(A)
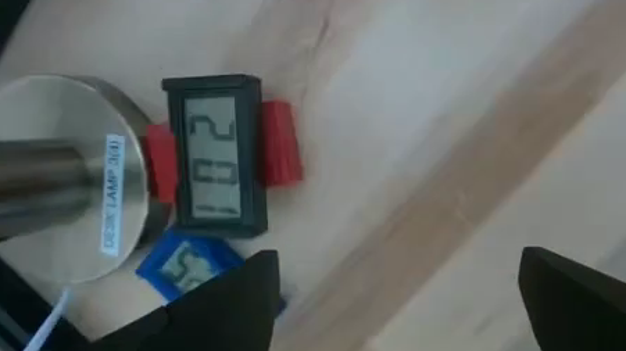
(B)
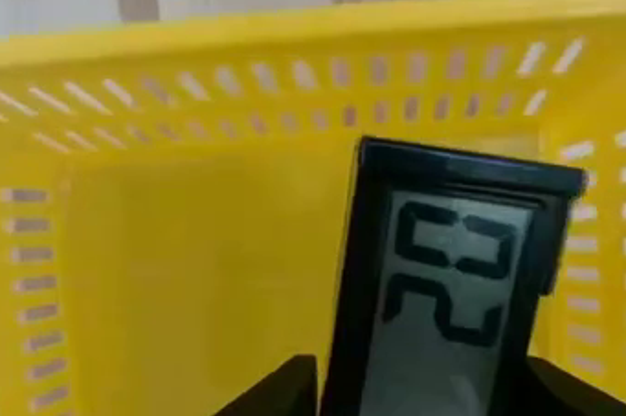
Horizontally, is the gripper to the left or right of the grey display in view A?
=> Right
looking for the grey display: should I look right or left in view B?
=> Right
